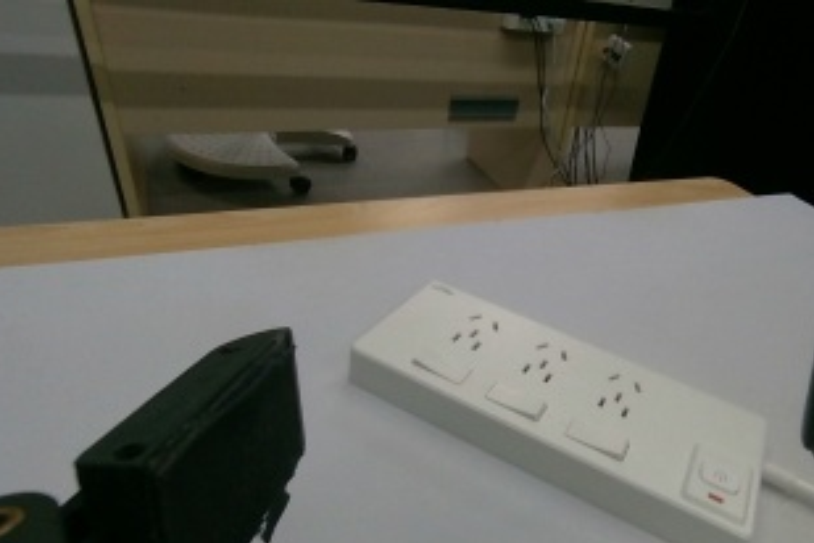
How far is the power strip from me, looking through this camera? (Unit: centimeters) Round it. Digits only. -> 28
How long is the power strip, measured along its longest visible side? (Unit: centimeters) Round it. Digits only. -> 21
